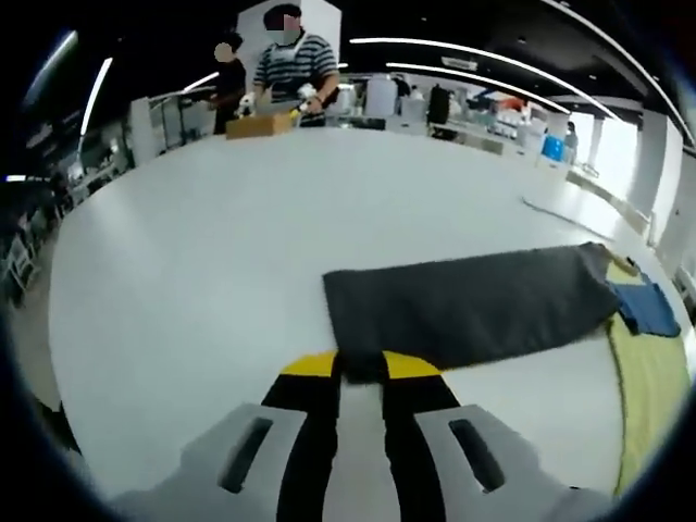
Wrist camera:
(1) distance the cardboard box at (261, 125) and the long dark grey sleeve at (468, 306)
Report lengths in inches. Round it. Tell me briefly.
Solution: Approximately 38 inches.
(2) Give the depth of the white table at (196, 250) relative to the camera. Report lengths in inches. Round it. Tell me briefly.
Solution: 8 inches.
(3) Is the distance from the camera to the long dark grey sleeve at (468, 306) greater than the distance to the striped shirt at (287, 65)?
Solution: no
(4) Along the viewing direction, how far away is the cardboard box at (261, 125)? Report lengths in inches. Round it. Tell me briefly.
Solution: 30 inches, roughly.
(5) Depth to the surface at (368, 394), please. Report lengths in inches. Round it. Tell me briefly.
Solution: Close to 5 inches.
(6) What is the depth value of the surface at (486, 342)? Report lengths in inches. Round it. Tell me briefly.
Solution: Maybe 5 inches.
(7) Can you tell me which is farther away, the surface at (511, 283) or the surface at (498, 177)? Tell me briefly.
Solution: I think the surface at (498, 177).
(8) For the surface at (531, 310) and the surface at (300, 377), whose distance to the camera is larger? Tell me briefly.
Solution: The surface at (531, 310), it's more distant.
